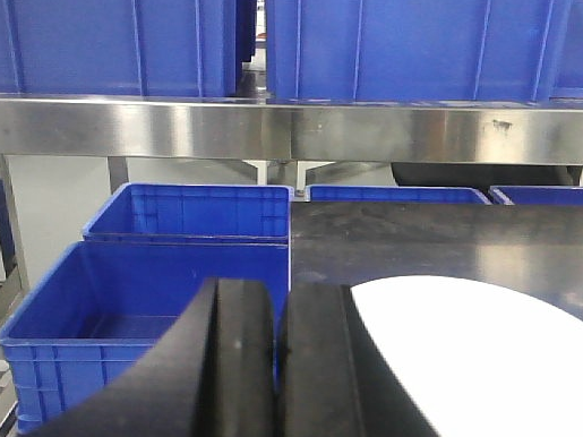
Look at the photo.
Question: Does the camera see the point at 455,434 at a greater distance than the point at 421,331? Return a boolean.
Answer: false

Question: Could you work out the distance between the point at 455,434 and the point at 361,286 (mm)? A rough figure will do. Write numbers in words.
Answer: one hundred thirty millimetres

Question: Report the depth value at the point at 54,273. (in mm) A rough figure will do. Write numbers in words.
Answer: one thousand thirty-four millimetres

Question: Find which of the point at 361,286 and the point at 79,40 lies farther from the camera.
Answer: the point at 79,40

Question: which is deeper the point at 263,412 or the point at 410,212
Answer: the point at 410,212

